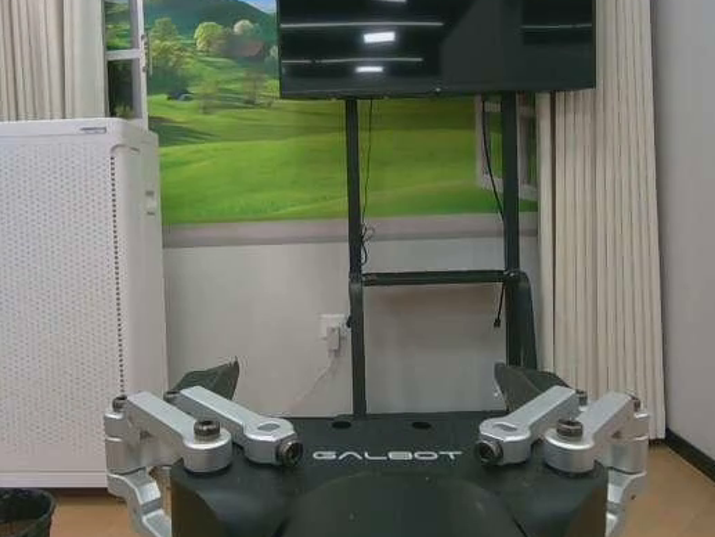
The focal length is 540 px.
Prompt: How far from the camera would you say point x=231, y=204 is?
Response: 192 cm

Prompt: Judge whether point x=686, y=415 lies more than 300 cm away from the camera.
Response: no

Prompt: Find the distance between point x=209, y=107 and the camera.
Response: 189 cm

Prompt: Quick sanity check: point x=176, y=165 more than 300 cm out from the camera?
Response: no

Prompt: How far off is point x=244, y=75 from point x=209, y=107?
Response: 17 cm

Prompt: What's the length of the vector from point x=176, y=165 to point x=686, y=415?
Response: 187 cm

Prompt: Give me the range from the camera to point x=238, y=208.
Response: 192 cm

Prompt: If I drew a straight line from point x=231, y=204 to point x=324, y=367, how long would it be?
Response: 68 cm

